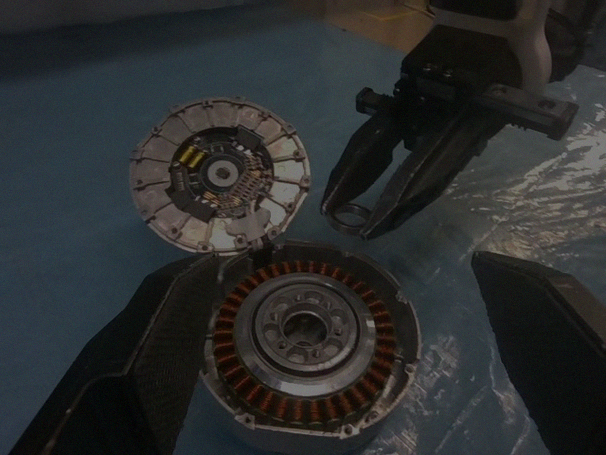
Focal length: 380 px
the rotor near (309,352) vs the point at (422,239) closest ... The rotor near (309,352).
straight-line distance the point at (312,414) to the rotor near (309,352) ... 2.3 centimeters.
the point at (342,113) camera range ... 37.6 centimeters.
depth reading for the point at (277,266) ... 18.3 centimeters.
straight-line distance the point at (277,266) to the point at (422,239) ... 11.3 centimeters.
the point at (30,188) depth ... 26.4 centimeters.
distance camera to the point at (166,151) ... 19.3 centimeters.
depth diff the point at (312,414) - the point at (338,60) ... -35.2 centimeters.
